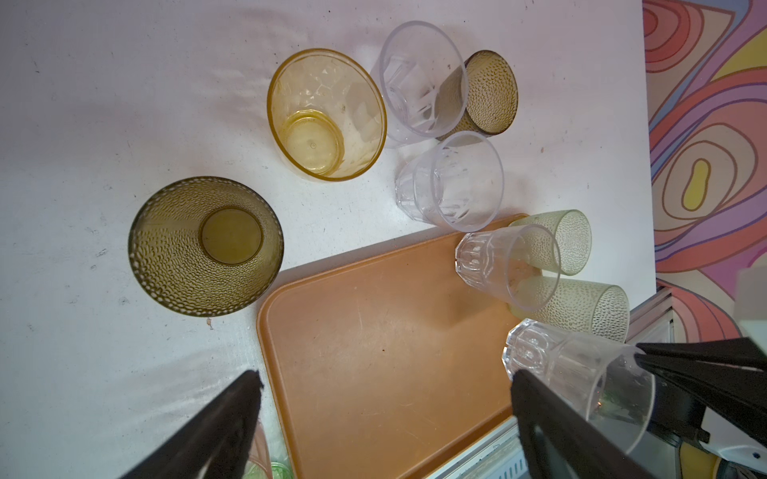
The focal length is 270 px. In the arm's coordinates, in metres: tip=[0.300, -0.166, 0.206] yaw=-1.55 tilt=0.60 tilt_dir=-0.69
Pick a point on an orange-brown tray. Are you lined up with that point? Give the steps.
Orange-brown tray: at (382, 340)
Spot straight below the gripper: (304, 285)
Error right in the picture ≈ 0.086 m
Error up in the picture ≈ -0.066 m
Picture right, in the arm's axes = (cos(yaw), sin(yaw)) = (cos(-1.55), sin(-1.55)) = (0.021, -1.000)
Picture up, in the arm's axes = (-sin(yaw), cos(yaw)) = (1.000, 0.021)
Move = error right · picture right + error up · picture up = 0.086 · (0.021, -1.000) + (-0.066) · (1.000, 0.021) = (-0.064, -0.087) m
New position = tip + move = (0.300, -0.166) + (-0.064, -0.087) = (0.236, -0.253) m
Distance to move = √((-0.064)² + (-0.087)²) = 0.108 m
Lined up (within 0.02 m)? 0.108 ≥ 0.02, so no
